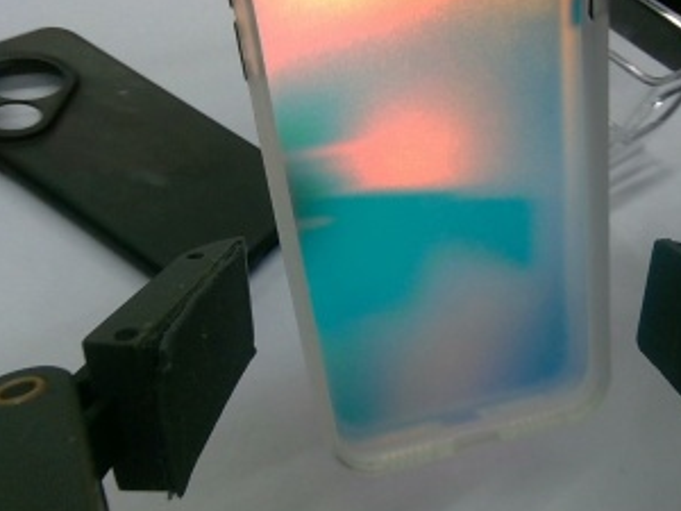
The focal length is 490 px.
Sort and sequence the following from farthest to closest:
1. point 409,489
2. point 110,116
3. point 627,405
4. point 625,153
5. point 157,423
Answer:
point 625,153, point 110,116, point 627,405, point 409,489, point 157,423

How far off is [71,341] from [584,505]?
0.184 metres

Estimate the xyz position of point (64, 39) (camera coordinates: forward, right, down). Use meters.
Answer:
(0.253, -0.132, -0.104)

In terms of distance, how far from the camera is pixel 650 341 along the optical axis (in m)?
0.089

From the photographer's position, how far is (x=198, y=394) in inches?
3.10

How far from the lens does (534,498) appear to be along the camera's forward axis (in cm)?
16.2

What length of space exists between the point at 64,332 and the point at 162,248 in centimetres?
4.1

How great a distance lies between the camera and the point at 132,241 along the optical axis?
0.620ft

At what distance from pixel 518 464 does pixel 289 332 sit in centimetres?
9.6

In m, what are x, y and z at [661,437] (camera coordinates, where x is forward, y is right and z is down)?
(0.184, 0.129, 0.074)

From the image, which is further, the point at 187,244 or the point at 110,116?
the point at 110,116

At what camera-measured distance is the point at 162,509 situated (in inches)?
5.74

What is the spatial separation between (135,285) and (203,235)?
0.030 metres

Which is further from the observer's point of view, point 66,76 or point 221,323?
point 66,76

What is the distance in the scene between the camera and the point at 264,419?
0.166 meters

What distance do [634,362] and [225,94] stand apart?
0.783ft

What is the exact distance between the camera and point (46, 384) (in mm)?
68

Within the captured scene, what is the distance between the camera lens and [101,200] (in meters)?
0.197

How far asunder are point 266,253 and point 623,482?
0.162 metres

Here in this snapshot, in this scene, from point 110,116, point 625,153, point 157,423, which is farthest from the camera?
point 625,153

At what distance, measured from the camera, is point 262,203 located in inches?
8.30

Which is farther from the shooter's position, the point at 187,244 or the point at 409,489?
the point at 187,244

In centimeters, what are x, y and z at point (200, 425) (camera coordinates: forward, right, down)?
(8.1, -2.2, 2.7)
